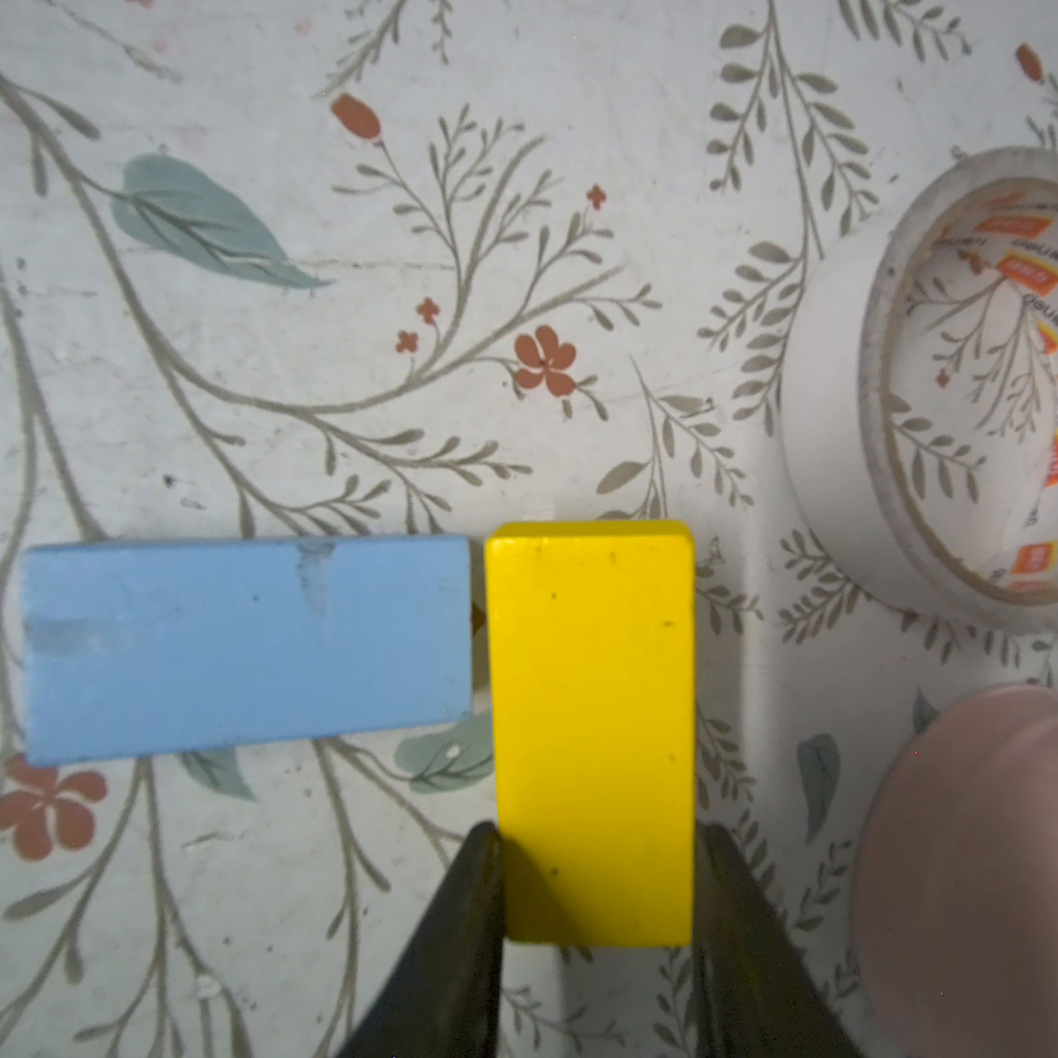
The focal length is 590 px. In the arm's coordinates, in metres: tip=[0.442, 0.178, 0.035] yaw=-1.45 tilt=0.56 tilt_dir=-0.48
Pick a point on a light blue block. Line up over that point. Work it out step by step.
Light blue block: pixel (251, 641)
Where the gripper would land: (608, 857)
Gap right in the image ~ -0.052 m
Gap up in the image ~ 0.033 m
Image right, in the arm's axes = (cos(yaw), sin(yaw)) = (cos(-1.45), sin(-1.45)) = (0.121, -0.993)
Image up, in the arm's axes = (-sin(yaw), cos(yaw)) = (0.993, 0.121)
Move = gap right * image right + gap up * image up = -0.052 * (0.121, -0.993) + 0.033 * (0.993, 0.121) = (0.026, 0.056) m
Target = tip + move = (0.442, 0.178) + (0.026, 0.056) = (0.468, 0.234) m
Length of the move = sqrt(0.026**2 + 0.056**2) = 0.062 m
Lined up before the move (within 0.02 m)? 0.062 >= 0.02, so no
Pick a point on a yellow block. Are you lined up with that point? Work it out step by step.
Yellow block: pixel (586, 585)
Where the gripper would land: (608, 857)
Gap right in the image ~ -0.007 m
Gap up in the image ~ 0.041 m
Image right, in the arm's axes = (cos(yaw), sin(yaw)) = (cos(-1.45), sin(-1.45)) = (0.121, -0.993)
Image up, in the arm's axes = (-sin(yaw), cos(yaw)) = (0.993, 0.121)
Move = gap right * image right + gap up * image up = -0.007 * (0.121, -0.993) + 0.041 * (0.993, 0.121) = (0.040, 0.012) m
Target = tip + move = (0.442, 0.178) + (0.040, 0.012) = (0.482, 0.190) m
Length of the move = sqrt(0.040**2 + 0.012**2) = 0.042 m
Lined up (within 0.02 m)? 0.042 >= 0.02, so no
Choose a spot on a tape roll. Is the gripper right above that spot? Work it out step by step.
Tape roll: pixel (986, 361)
Where the gripper would land: (608, 857)
Gap right in the image ~ 0.107 m
Gap up in the image ~ 0.088 m
Image right, in the arm's axes = (cos(yaw), sin(yaw)) = (cos(-1.45), sin(-1.45)) = (0.121, -0.993)
Image up, in the arm's axes = (-sin(yaw), cos(yaw)) = (0.993, 0.121)
Move = gap right * image right + gap up * image up = 0.107 * (0.121, -0.993) + 0.088 * (0.993, 0.121) = (0.100, -0.096) m
Target = tip + move = (0.442, 0.178) + (0.100, -0.096) = (0.542, 0.082) m
Length of the move = sqrt(0.100**2 + (-0.096)**2) = 0.139 m
Lined up (within 0.02 m)? 0.139 >= 0.02, so no
